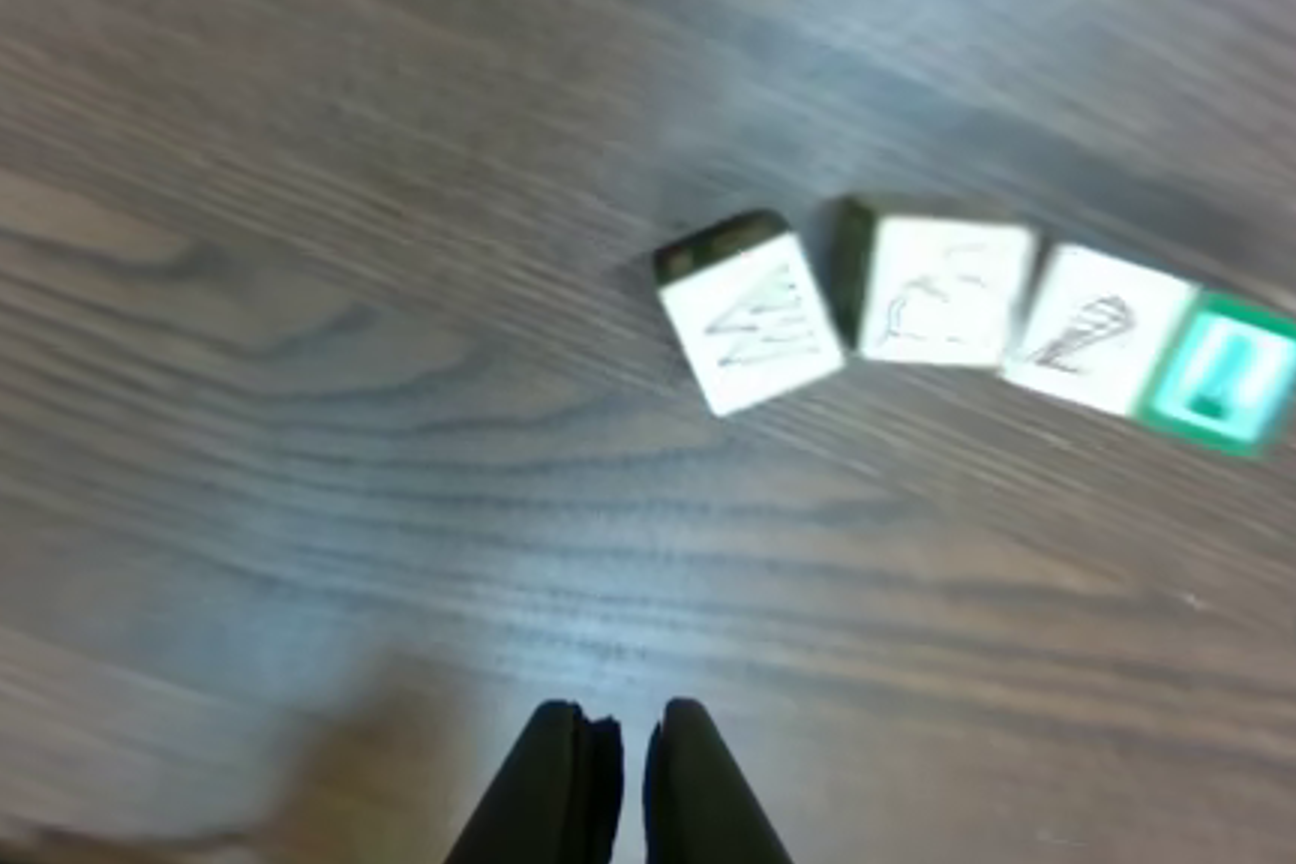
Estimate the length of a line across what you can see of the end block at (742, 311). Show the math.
True span ≈ 3.0 cm
Edge pixels: (677, 338), (816, 282)
Apparent span = √((816 − 677)² + (338 − 282)²) = 150 px
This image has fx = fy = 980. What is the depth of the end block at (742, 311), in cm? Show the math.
Distance from the camera = focal length × true span ÷ apparent span = 980 × 3.0 ÷ 150 = 19.6 cm
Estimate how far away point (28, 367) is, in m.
0.233
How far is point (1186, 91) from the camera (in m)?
0.210
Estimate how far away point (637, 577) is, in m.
0.251
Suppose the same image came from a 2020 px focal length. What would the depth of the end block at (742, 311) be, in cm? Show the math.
Distance from the camera = focal length × true span ÷ apparent span = 2020 × 3.0 ÷ 150 = 40.4 cm
